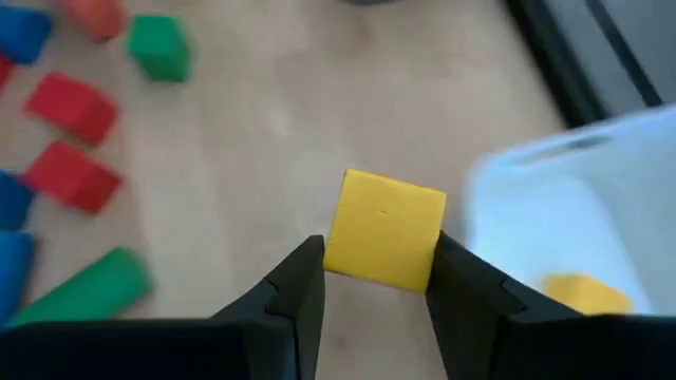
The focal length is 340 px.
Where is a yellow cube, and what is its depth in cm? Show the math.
Location: (385, 229)
Endpoints: (334, 218), (437, 243)
Size in pixels = √((437 - 334)² + (243 - 218)²) = 106 px
Actual size ≈ 2.9 cm
Depth = focal length · actual size / size in pixels = 340 · 2.9 / 106 = 9.3 cm
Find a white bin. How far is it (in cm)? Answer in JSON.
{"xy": [549, 201], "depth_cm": 23.1}
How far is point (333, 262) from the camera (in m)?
0.09
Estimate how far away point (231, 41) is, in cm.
25.3
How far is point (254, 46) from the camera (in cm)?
25.3
